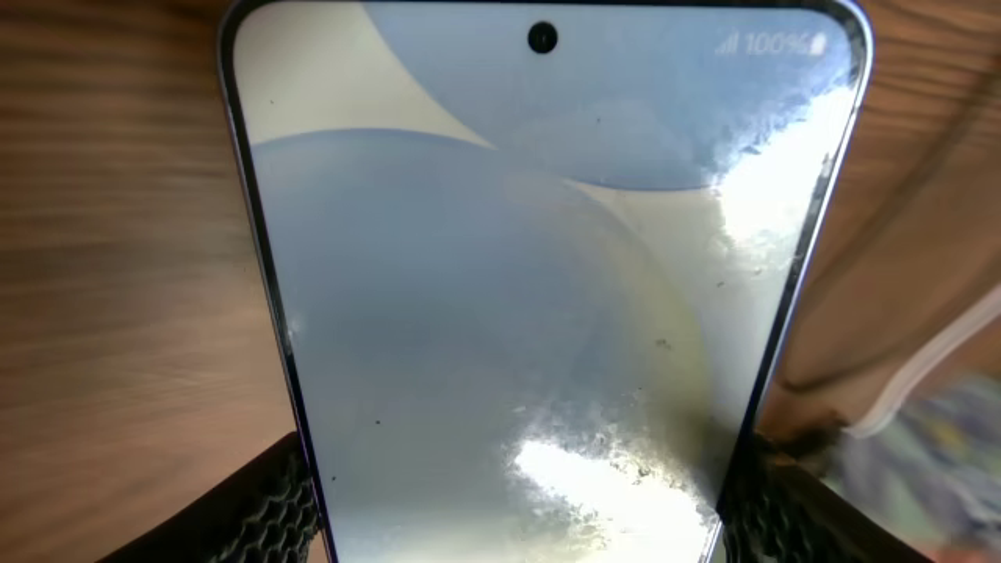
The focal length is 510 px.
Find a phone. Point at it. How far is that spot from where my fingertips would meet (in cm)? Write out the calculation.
Where the fingertips would meet: pixel (497, 462), depth ≈ 9.5 cm
Phone: pixel (540, 169), depth ≈ 6.8 cm
Forward = object depth − fingertip depth = 6.8 − 9.5 = -2.7 cm
Right of the fingertips ≈ 0.6 cm
Down from the fingertips ≈ -4.9 cm
Distance = √(forward² + right² + down²) = √((-2.7)² + 0.6² + (-4.9)²) = 5.6 cm
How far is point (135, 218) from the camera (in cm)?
12.2
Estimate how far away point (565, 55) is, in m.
0.062
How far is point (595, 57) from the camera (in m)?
0.062
